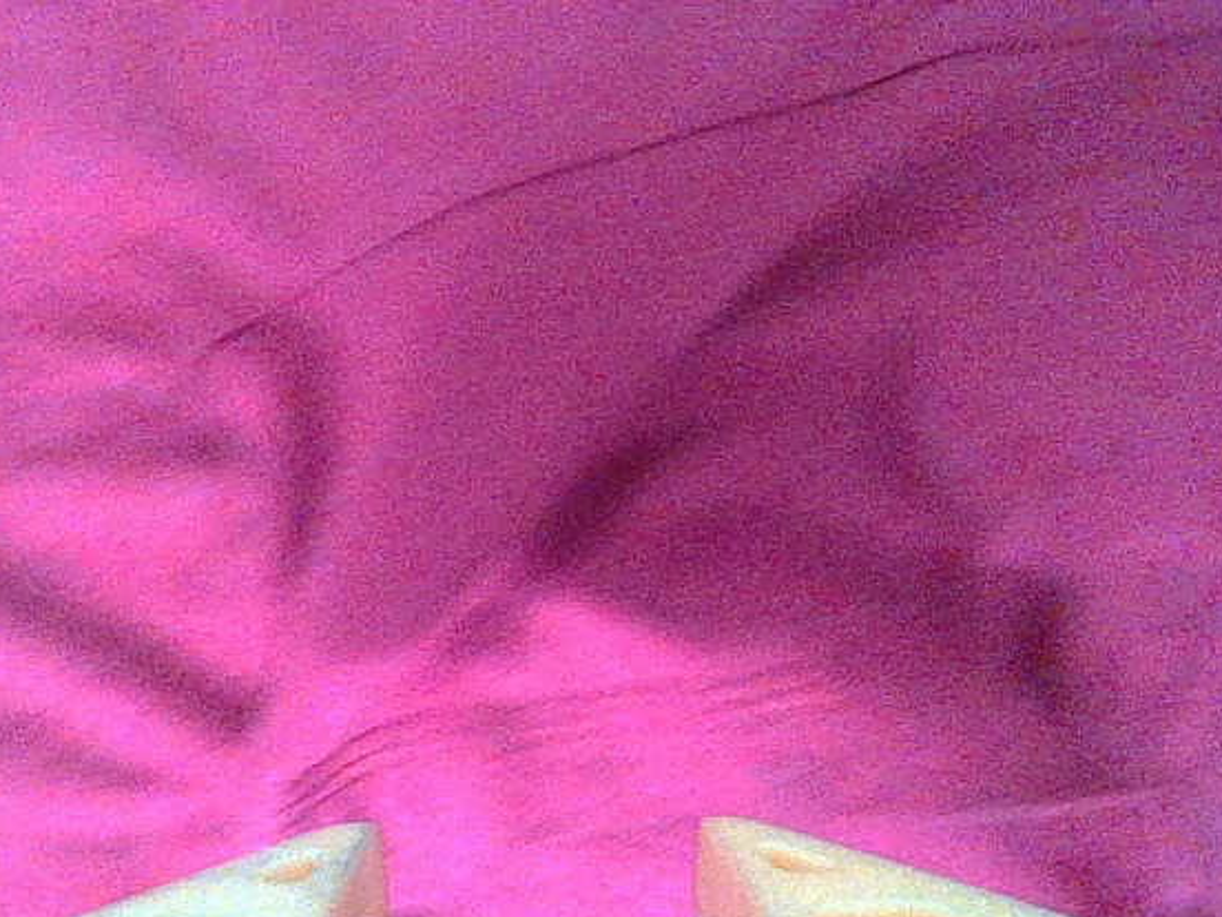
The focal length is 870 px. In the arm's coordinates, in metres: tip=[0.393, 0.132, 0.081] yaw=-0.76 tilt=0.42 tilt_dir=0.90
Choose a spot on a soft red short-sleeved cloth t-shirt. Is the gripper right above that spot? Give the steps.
Soft red short-sleeved cloth t-shirt: pixel (532, 437)
Spot straight below the gripper: (550, 716)
Offset right in the picture ≈ -0.003 m
Offset up in the picture ≈ 0.052 m
Picture right, in the arm's axes = (cos(yaw), sin(yaw)) = (cos(-0.76), sin(-0.76)) = (0.725, -0.689)
Picture up, in the arm's axes = (-sin(yaw), cos(yaw)) = (0.689, 0.725)
Move = offset right × picture right + offset up × picture up = -0.003 × (0.725, -0.689) + 0.052 × (0.689, 0.725) = (0.034, 0.040) m
Target = tip + move = (0.393, 0.132) + (0.034, 0.040) = (0.427, 0.172) m
Distance to move = √(0.034² + 0.040²) = 0.052 m
Lined up (within 0.02 m)? 0.052 ≥ 0.02, so no
